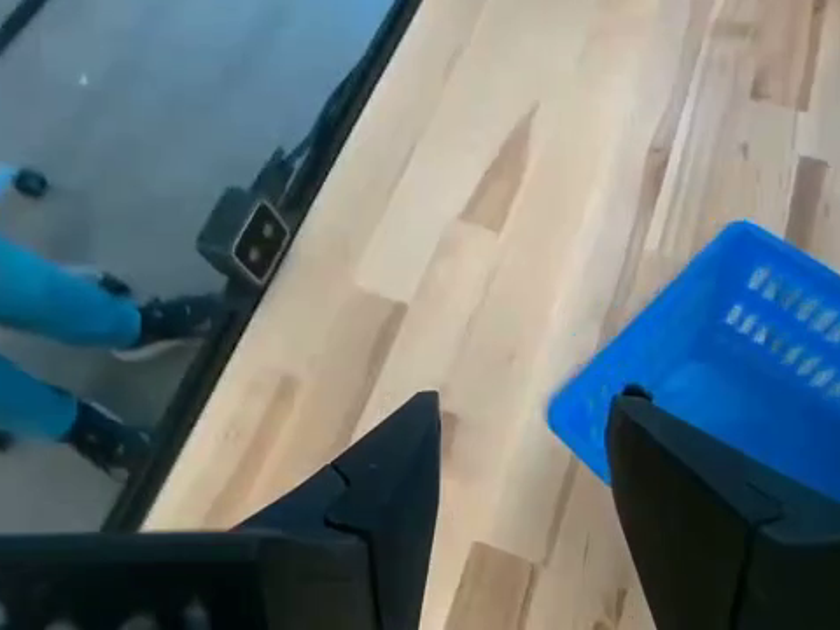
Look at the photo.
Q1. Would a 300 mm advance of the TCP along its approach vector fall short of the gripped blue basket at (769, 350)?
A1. No.

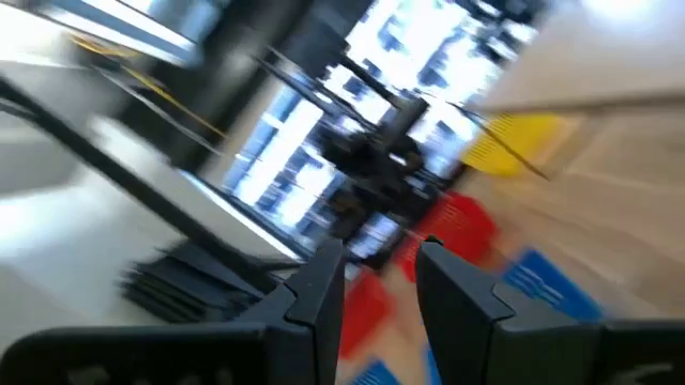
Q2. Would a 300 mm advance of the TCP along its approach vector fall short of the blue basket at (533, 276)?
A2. No.

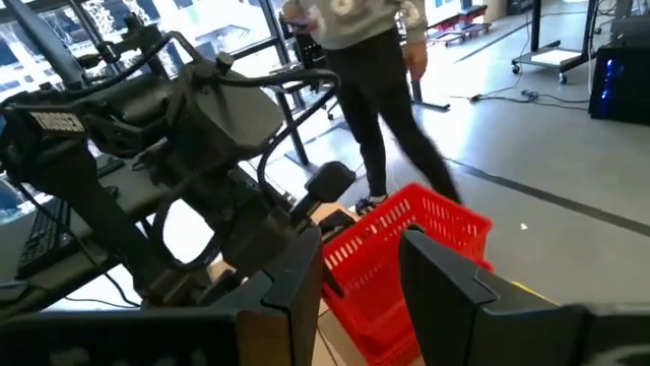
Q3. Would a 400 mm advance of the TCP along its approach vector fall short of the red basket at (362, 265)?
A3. No.

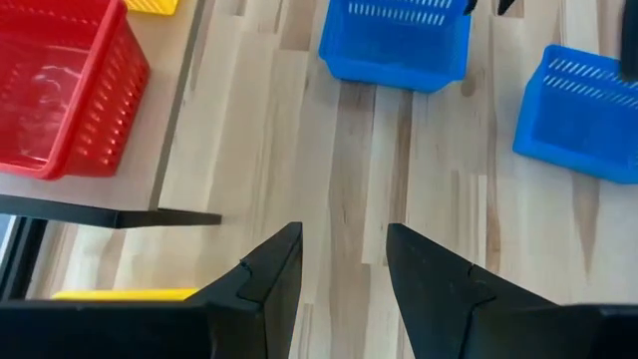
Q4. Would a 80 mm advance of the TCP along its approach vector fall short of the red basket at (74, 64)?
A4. Yes.

